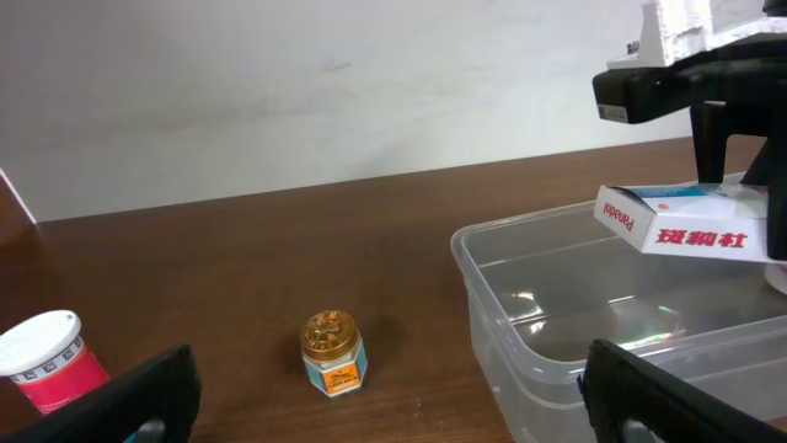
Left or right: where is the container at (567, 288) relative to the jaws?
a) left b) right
b) right
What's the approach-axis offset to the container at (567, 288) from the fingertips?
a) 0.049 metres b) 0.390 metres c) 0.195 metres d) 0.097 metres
c) 0.195 metres
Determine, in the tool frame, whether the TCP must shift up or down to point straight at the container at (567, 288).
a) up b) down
b) down
